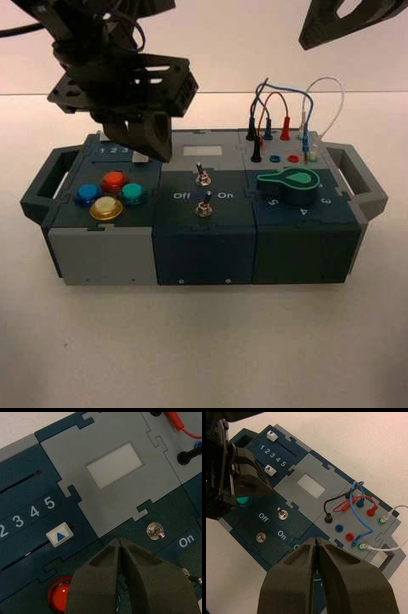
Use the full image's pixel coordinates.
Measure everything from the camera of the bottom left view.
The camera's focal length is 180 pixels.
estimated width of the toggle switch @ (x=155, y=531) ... 1.7 centimetres.
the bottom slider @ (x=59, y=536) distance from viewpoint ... 14.3 centimetres.
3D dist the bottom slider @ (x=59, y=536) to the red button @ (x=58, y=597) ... 5.0 centimetres.
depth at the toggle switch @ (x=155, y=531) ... 17.2 centimetres.
